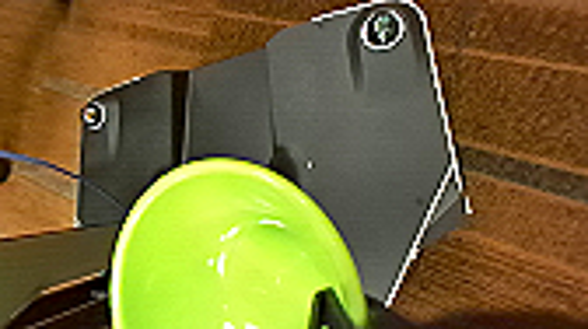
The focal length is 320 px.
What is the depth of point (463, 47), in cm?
63.5
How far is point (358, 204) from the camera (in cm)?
40.7
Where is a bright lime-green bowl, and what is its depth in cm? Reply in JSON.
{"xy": [232, 250], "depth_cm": 16.3}
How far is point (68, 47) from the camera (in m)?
1.114
